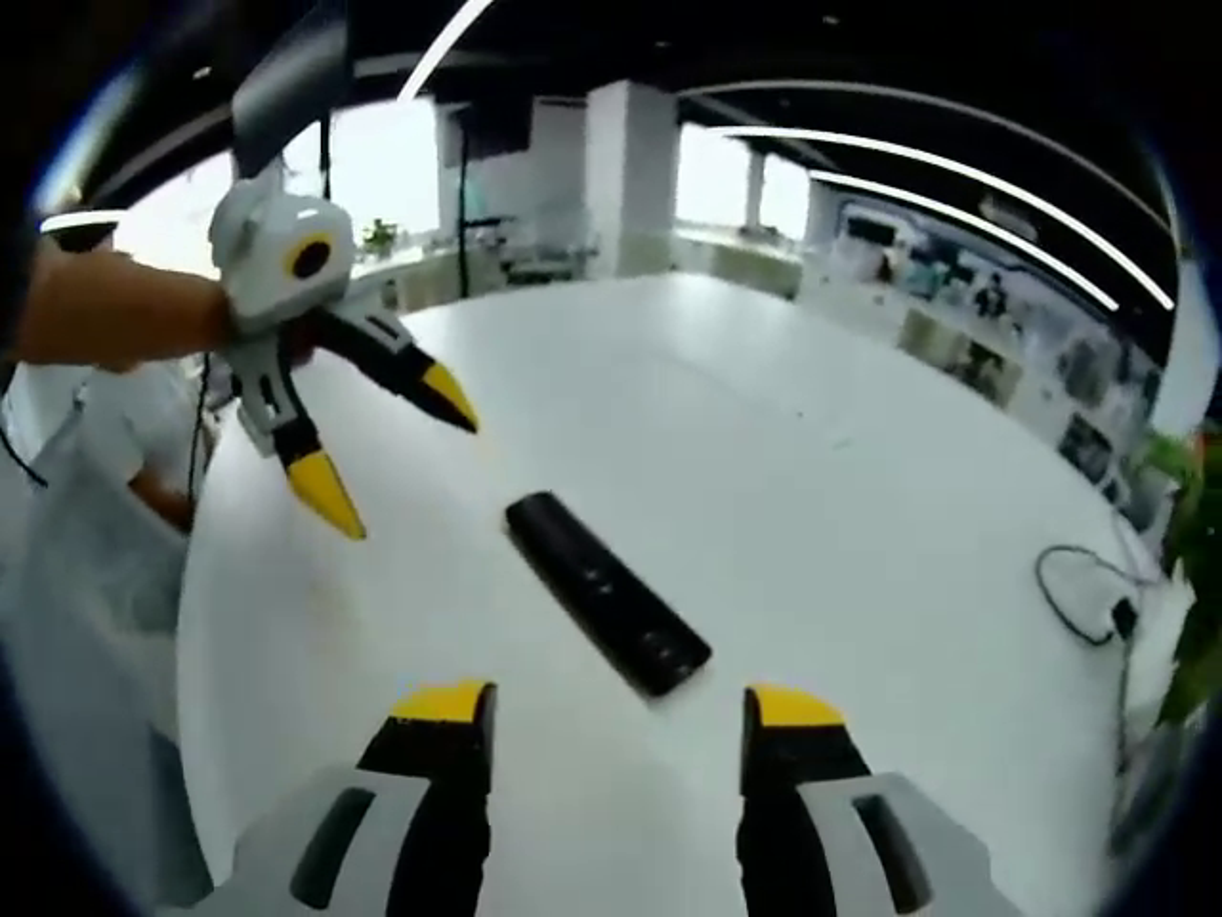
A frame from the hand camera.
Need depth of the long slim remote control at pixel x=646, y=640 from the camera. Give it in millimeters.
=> Somewhere near 185 millimeters.
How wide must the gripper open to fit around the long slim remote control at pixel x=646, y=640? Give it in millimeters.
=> My estimate is 38 millimeters.
